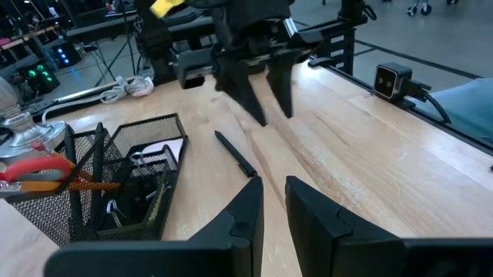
Is the thin black pen at pixel column 235, row 154 within 0.05 meters of the gripper's line of approach? Write 1 for yes and 0 for no.
Answer:
0
depth from camera for the thin black pen at pixel column 235, row 154
Answer:
From the lens, the thin black pen at pixel column 235, row 154 is about 0.363 meters away.
